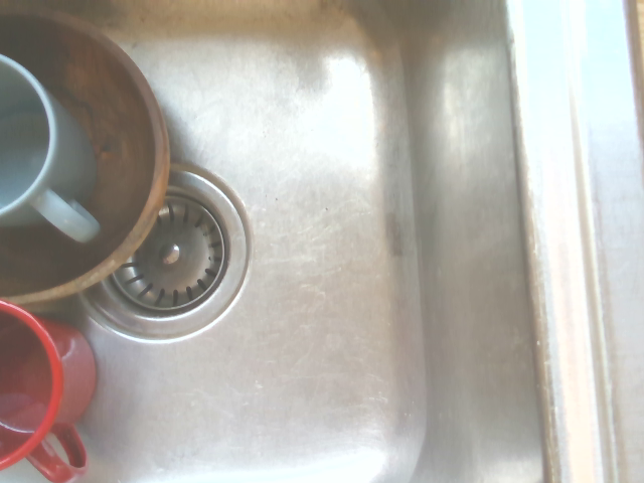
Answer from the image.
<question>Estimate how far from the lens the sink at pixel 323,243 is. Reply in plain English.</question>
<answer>Close to 0.389 m.</answer>
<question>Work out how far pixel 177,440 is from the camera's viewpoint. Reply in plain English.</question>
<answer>It's roughly 0.378 m from the lens.</answer>
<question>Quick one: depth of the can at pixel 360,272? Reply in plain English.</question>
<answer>No can in view, so I can't say.</answer>
